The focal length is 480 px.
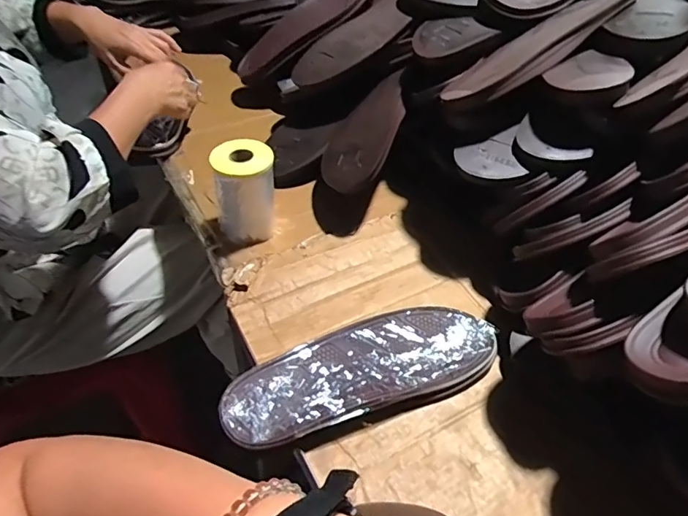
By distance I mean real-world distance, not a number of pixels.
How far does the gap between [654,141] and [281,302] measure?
0.398 metres

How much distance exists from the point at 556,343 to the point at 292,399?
8.95 inches

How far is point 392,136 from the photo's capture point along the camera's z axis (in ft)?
1.884

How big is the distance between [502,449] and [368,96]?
48.6 cm

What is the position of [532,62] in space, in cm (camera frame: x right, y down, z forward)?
(20.1, -20.9, 51.1)

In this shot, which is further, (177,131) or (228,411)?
(177,131)

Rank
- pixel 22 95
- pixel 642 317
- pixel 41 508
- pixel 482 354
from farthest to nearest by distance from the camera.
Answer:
pixel 22 95, pixel 482 354, pixel 642 317, pixel 41 508

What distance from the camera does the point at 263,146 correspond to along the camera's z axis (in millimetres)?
549

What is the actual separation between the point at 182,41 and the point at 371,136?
64.6cm

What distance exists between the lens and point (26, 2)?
30.60 inches

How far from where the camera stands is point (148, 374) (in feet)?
2.843

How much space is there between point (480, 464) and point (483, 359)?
3.93 inches

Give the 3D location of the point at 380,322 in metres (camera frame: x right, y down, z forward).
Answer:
(0.039, 0.069, 0.515)

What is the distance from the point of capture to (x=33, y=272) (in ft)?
2.196

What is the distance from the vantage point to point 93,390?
83.3cm

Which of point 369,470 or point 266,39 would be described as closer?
point 369,470

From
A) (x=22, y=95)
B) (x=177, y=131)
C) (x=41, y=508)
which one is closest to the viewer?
(x=41, y=508)

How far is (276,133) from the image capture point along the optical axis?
727mm

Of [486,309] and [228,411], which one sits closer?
[228,411]

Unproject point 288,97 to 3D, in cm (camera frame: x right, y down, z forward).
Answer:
(-8.3, -24.2, 72.9)

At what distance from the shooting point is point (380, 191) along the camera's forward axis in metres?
0.674

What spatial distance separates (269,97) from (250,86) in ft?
0.128

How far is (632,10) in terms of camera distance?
53.7 cm
